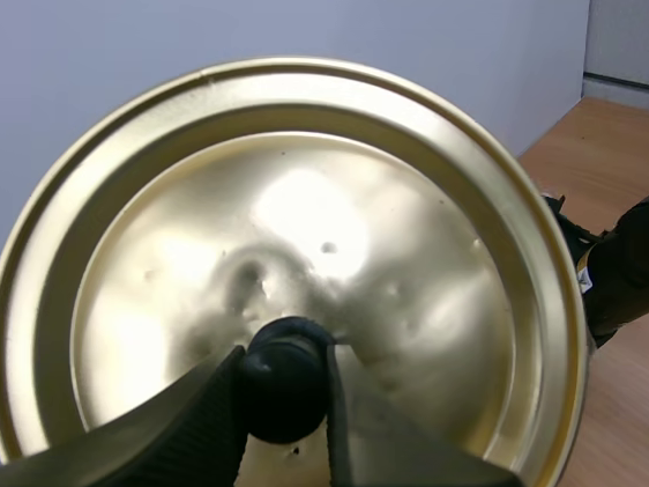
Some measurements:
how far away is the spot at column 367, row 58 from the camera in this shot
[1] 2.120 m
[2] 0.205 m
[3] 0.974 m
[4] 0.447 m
[4] 0.447 m

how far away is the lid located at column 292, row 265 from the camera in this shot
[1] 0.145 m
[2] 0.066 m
[1] 0.145 m

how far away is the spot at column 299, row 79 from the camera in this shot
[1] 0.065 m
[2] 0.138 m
[2] 0.138 m

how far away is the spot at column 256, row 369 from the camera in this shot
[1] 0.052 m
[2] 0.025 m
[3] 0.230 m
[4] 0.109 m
[4] 0.109 m

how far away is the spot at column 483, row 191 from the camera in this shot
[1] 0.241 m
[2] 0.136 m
[2] 0.136 m

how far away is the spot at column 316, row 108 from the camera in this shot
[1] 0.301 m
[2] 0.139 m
[2] 0.139 m

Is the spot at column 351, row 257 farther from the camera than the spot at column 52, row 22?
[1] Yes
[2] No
[2] No

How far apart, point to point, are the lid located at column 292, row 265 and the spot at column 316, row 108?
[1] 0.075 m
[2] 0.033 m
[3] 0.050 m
[3] 0.050 m

